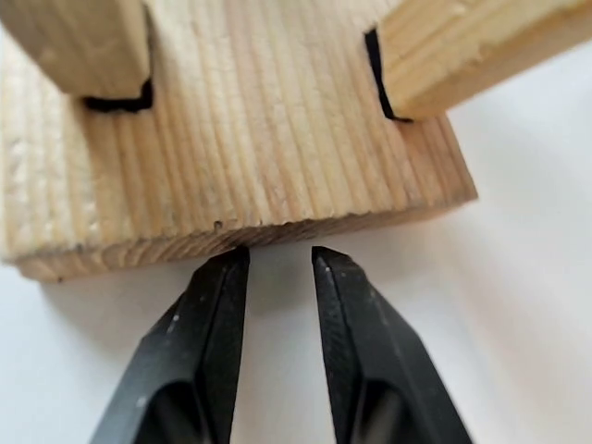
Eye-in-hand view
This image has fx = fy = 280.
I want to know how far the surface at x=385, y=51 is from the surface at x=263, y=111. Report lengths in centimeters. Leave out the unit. 4.5
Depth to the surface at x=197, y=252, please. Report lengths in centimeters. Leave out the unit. 8.5
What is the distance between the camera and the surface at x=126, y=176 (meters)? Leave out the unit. 0.065
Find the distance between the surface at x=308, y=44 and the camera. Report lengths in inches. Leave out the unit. 3.4
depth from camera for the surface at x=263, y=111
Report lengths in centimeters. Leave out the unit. 7.8
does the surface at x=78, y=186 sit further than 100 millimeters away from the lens no
